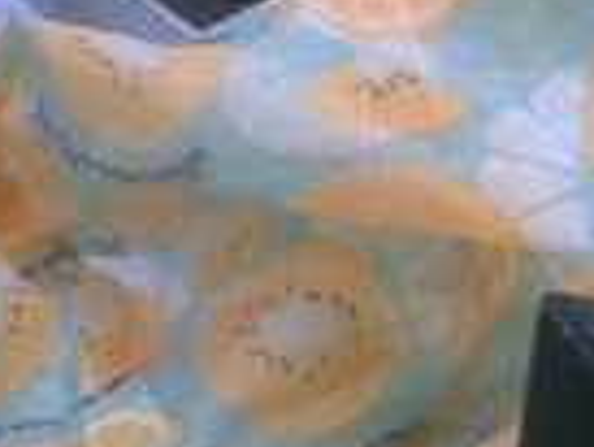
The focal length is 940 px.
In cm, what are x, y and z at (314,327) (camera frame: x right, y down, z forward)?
(0.3, 2.1, 19.7)

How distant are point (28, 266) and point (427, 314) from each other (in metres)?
0.087

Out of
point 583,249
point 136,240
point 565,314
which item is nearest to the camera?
point 565,314

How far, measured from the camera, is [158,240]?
205mm

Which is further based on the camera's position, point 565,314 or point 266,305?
point 266,305

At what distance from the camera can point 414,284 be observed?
195mm

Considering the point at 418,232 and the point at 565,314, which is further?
the point at 418,232

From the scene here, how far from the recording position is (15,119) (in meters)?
0.206

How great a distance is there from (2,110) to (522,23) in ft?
0.356

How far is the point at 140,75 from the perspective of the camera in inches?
7.90

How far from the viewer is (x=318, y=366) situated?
7.73 inches

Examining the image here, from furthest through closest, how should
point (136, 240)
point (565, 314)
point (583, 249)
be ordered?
point (136, 240), point (583, 249), point (565, 314)

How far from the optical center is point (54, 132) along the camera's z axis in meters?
0.205

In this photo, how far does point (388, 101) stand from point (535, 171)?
1.20 inches

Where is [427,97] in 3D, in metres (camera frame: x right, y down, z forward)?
(0.024, -0.024, 0.195)

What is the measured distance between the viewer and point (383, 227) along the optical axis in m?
0.193

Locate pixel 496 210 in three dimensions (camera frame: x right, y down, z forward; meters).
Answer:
(0.036, -0.002, 0.188)

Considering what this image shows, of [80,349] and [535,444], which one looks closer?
[535,444]

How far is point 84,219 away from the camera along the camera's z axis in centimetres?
20.7

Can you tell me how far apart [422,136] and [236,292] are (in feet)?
0.159

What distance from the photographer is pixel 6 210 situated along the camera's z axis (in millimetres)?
208

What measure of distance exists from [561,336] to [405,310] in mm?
101

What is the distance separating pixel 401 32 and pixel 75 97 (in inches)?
2.68
